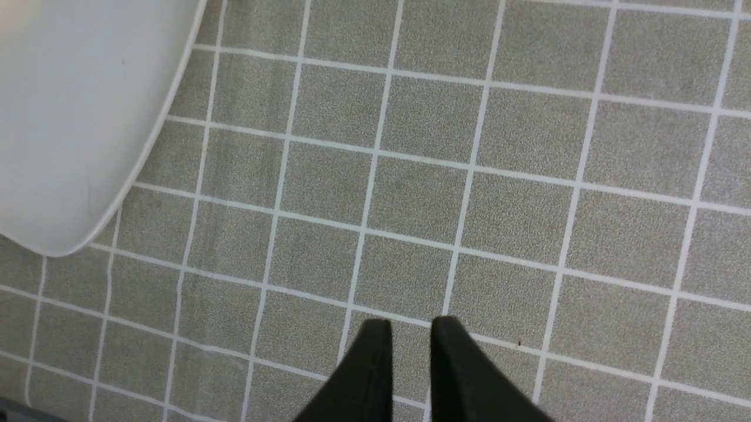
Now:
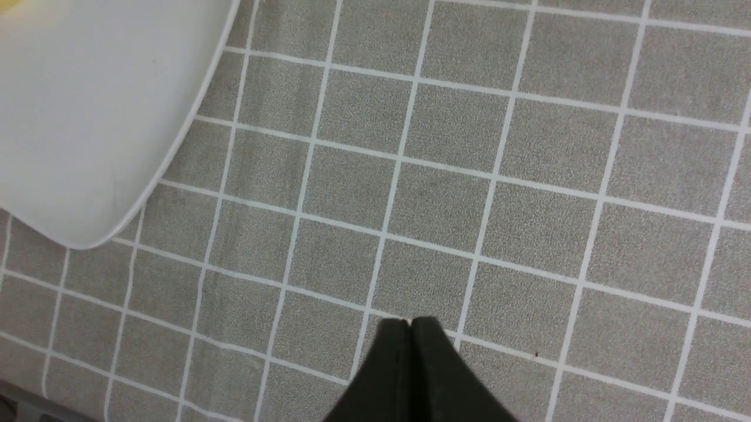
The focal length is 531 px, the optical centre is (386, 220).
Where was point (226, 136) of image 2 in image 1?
[199, 136]
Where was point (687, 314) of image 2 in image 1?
[667, 297]
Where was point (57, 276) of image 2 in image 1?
[35, 285]
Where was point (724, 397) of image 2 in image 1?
[706, 378]
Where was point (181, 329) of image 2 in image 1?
[163, 333]
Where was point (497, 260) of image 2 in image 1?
[477, 251]
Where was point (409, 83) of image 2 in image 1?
[383, 75]
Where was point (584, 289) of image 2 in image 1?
[564, 276]
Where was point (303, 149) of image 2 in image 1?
[278, 146]
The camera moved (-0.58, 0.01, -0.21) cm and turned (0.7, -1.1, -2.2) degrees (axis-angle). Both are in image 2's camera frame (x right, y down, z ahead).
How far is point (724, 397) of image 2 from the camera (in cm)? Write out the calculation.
In image 1: (706, 378)
Lens distortion: small
Corrected for the turn = (706, 378) rotated by (-0.7, 1.1, 2.2) degrees = (715, 400)
Disparity in x = 715 − 724 = -9 px, too small to triangulate
Depth ≈ 23.3 cm
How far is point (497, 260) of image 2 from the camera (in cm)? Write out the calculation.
In image 1: (477, 251)
Lens distortion: small
Corrected for the turn = (477, 251) rotated by (-0.7, 1.1, 2.2) degrees = (486, 261)
Disparity in x = 486 − 497 = -11 px
Pixels from centre = 486 − 386 = 100 px
Depth = (focal length × move right − pixels from centre × move ahead) ÷ disparity = (531 × (-0.58) − 100 × (-0.21)) ÷ (-11) = (-307.98 − (-21)) ÷ (-11) = -286.98 ÷ (-11) = 26.1 cm
